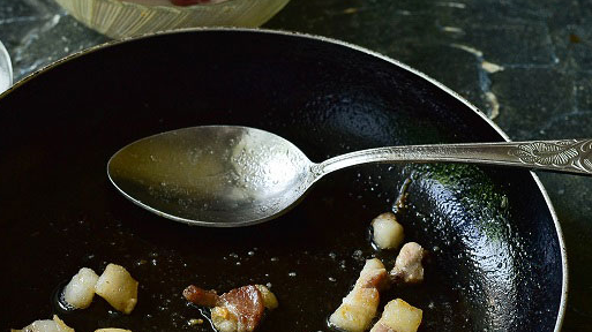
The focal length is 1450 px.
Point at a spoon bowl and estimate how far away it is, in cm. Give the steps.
Position in the image: (214, 174)
Opposite edges: (107, 172), (315, 176)
Size in pixels = √((315 - 107)² + (176 - 172)²) = 208 px
Actual size ≈ 8.0 cm
Depth = focal length · actual size / size in pixels = 1450 · 8.0 / 208 = 55.8 cm
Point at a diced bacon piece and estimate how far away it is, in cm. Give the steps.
Position in the image: (232, 307)
Opposite edges: (184, 297), (276, 306)
Size in pixels = √((276 - 184)² + (306 - 297)²) = 92 px
Actual size ≈ 3.3 cm
Depth = focal length · actual size / size in pixels = 1450 · 3.3 / 92 = 52.0 cm
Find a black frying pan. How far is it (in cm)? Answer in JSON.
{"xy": [309, 261], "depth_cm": 54.0}
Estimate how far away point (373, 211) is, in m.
0.559
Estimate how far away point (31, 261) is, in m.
0.534
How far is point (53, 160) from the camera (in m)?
0.564
